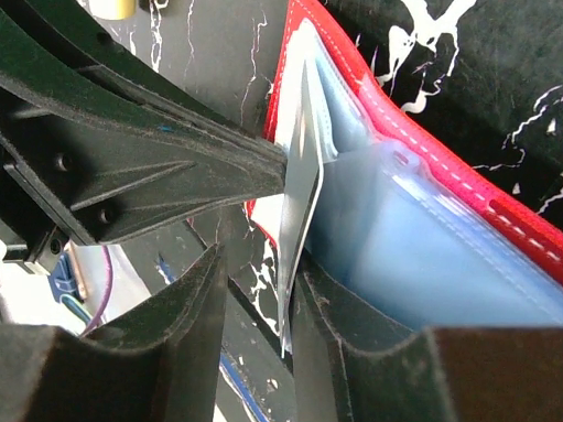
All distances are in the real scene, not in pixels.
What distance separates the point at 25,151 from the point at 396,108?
0.374ft

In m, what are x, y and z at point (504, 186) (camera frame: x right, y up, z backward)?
(0.056, 0.006, -0.110)

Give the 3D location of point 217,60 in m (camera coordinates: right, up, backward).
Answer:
(-0.030, 0.070, -0.196)

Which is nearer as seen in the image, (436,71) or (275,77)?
(436,71)

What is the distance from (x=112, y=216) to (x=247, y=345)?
0.437ft

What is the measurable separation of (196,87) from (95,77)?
0.277 feet

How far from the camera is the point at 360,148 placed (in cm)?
12.0

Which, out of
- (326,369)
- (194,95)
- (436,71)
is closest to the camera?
(326,369)

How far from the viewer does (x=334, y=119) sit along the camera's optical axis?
4.99 inches

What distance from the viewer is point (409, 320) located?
123 mm

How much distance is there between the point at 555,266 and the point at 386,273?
1.65 inches

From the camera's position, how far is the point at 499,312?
0.342ft

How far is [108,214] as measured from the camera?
170 mm

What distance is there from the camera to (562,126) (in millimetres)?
96

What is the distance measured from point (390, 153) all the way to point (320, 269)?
36mm

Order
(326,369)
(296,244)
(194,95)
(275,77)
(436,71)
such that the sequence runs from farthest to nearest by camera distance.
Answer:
(194,95), (275,77), (296,244), (436,71), (326,369)

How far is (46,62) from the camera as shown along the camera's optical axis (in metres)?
0.124

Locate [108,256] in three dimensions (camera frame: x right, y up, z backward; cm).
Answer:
(-19.3, -5.0, -47.4)

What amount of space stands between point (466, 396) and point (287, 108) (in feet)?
0.427

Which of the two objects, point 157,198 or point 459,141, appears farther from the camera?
point 157,198

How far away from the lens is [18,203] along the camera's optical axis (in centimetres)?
14.9

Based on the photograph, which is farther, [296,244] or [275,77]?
[275,77]

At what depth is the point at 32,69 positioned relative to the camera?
0.391 feet
